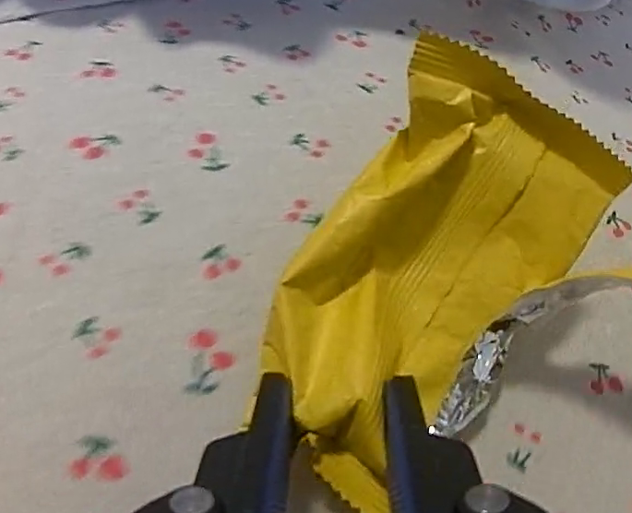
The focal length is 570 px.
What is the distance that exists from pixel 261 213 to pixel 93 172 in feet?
0.20

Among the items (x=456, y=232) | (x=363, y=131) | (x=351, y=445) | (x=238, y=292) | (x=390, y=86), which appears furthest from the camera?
(x=390, y=86)

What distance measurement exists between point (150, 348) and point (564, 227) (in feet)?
0.38

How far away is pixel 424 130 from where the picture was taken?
13.8 cm

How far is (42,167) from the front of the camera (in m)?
0.18

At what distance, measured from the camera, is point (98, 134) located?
193 millimetres

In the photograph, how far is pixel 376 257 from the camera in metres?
0.13

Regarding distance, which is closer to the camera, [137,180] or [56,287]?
[56,287]

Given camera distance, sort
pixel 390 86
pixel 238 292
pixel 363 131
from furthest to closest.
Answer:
1. pixel 390 86
2. pixel 363 131
3. pixel 238 292

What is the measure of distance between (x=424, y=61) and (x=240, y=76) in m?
0.11

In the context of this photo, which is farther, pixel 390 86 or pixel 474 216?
pixel 390 86

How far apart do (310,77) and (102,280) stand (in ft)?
0.40

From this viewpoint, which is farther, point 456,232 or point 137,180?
point 137,180

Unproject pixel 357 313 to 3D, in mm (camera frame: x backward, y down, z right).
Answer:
(-126, 13, 9)

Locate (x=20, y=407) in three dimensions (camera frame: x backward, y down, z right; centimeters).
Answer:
(-13.2, 4.0, -7.8)

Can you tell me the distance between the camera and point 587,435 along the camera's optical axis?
0.492ft

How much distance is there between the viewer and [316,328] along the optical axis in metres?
0.12

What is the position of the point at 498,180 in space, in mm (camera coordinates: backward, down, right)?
(-140, -20, 47)

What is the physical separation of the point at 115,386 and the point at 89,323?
0.069 ft

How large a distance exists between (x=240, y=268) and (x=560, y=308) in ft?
0.32

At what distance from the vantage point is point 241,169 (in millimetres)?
192

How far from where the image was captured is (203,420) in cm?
14.0

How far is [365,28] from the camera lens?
258 mm
